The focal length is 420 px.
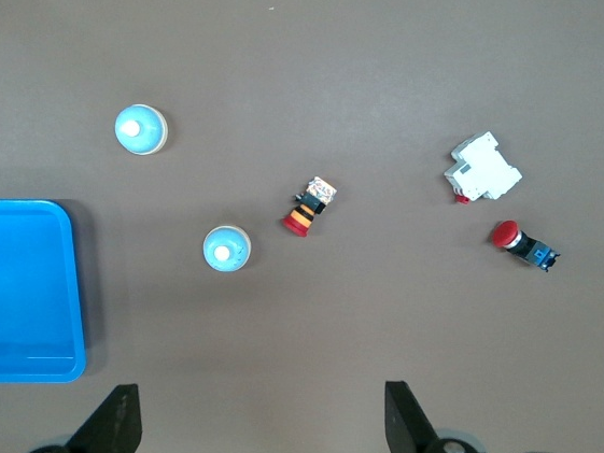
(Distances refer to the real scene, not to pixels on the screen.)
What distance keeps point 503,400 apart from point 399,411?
0.589 metres

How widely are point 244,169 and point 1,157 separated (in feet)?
1.101

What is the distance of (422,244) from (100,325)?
1.561 ft

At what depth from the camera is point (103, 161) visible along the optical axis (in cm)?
55.8

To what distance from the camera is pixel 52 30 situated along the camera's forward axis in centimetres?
53.2

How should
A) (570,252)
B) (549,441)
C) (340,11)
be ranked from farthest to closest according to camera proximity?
(549,441) > (570,252) > (340,11)

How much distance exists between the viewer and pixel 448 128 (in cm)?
54.9

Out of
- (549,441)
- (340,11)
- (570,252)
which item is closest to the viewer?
(340,11)

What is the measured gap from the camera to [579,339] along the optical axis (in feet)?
1.952

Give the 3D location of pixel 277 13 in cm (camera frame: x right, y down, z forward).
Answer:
(-3.1, -26.8, 52.8)

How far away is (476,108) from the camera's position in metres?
0.545

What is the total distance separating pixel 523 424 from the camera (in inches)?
24.26

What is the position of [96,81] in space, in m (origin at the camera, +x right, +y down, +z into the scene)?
(-0.270, -0.191, 0.542)

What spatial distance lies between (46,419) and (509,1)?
2.875ft

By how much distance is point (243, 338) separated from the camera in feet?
1.963

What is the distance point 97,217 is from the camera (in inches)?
22.44

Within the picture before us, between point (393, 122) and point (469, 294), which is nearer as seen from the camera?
point (393, 122)

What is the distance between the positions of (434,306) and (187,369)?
370mm

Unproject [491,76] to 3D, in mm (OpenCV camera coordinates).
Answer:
(240, -190, 538)

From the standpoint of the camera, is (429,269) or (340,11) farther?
(429,269)

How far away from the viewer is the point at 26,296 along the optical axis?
1.916 feet

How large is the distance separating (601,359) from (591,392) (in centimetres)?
5.1

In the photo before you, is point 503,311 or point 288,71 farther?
point 503,311
